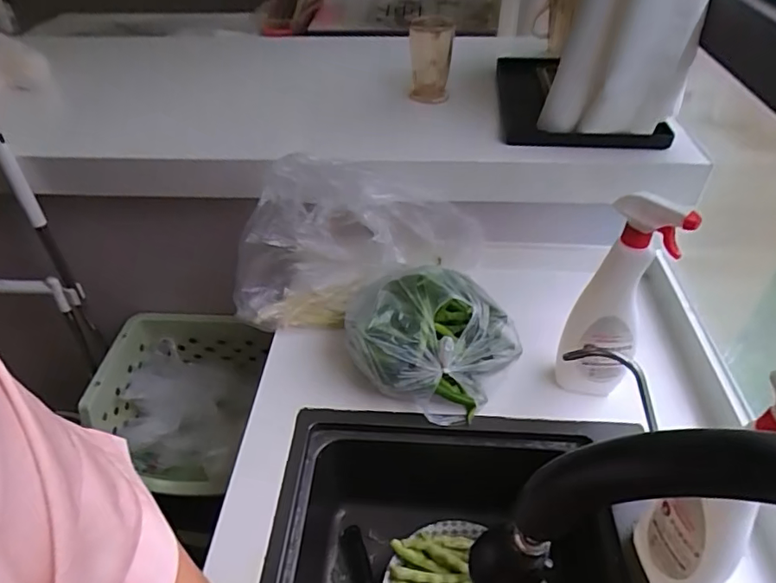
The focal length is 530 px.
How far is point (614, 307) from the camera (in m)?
0.61
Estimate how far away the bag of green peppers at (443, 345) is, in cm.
71.9
